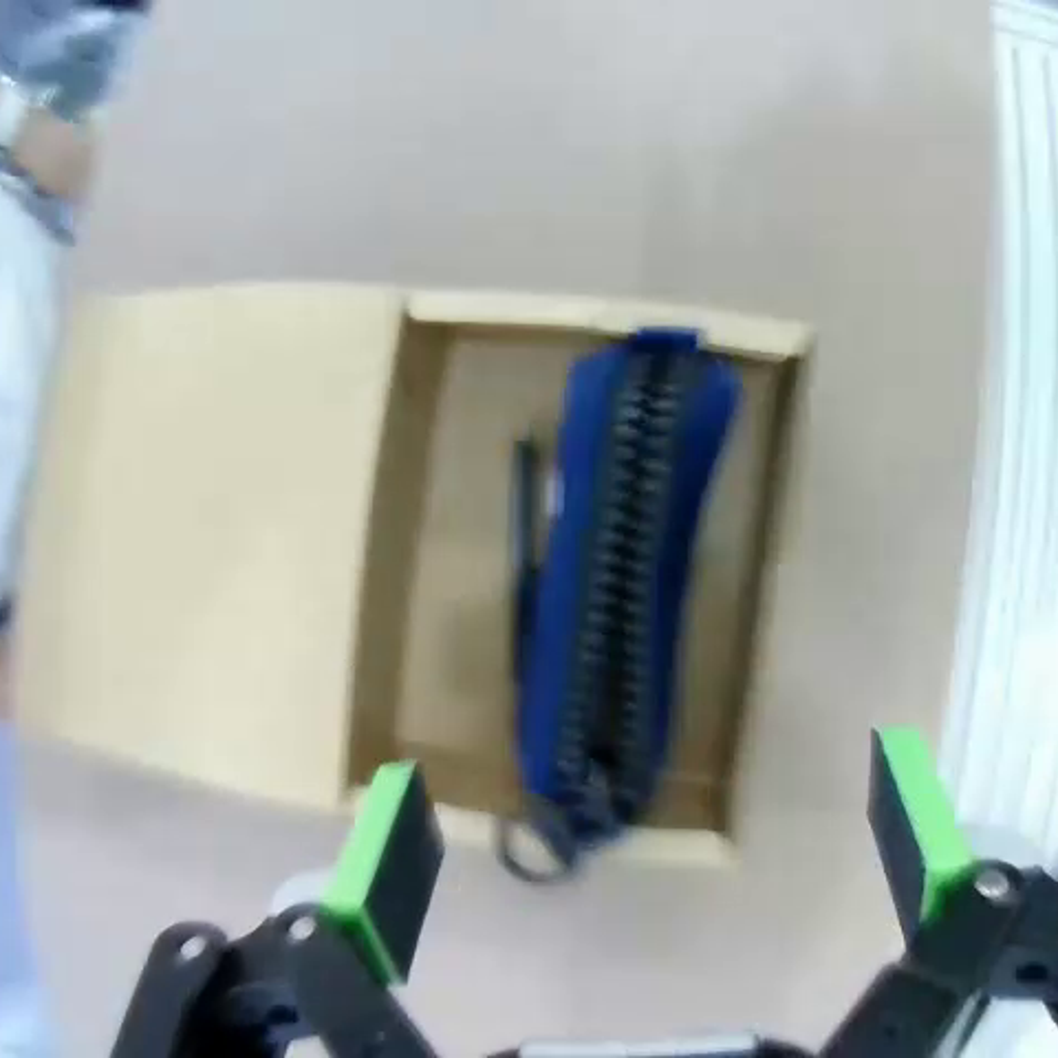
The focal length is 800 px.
**Question:** What is the length of the navy pouch at its widest or tallest, whichever is longer?
**Answer:** 8.6 inches

**Question:** Estimate, in the real 3D scene, the distance from the navy pouch at pixel (624, 574) to the open-flapped box at pixel (217, 549).
**Answer:** 7.6 inches

